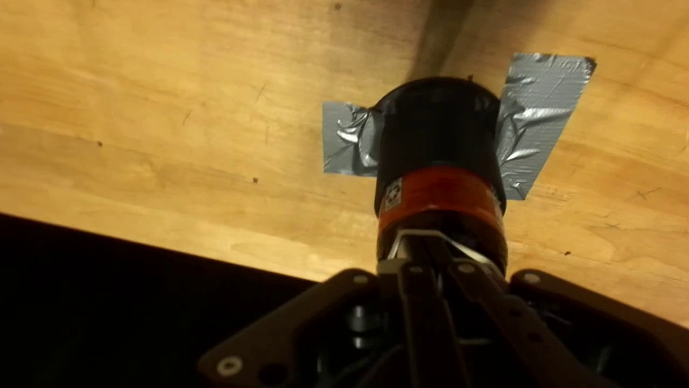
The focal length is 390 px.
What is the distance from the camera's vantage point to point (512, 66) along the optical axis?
0.246 metres

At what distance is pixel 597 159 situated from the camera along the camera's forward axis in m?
0.293

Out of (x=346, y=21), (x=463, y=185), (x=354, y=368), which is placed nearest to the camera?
(x=354, y=368)

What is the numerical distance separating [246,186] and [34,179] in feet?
0.706

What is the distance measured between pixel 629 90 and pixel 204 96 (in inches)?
11.25

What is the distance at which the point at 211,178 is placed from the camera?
1.162ft

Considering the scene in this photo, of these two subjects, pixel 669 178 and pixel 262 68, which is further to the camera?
pixel 669 178

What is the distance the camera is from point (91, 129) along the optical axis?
1.071 ft

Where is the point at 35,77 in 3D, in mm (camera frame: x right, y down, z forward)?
(-231, -88, 294)

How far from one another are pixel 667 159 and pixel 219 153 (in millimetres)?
341

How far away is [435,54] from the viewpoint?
247 millimetres

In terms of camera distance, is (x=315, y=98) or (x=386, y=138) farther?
(x=315, y=98)

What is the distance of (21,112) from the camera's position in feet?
1.056

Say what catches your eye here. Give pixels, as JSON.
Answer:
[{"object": "pale rubber band", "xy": [422, 233]}]

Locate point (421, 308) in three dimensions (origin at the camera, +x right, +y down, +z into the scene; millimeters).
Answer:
(19, 28, 99)

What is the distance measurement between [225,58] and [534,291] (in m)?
0.234

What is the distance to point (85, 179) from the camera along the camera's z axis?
0.375 m

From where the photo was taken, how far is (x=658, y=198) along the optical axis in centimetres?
31.4
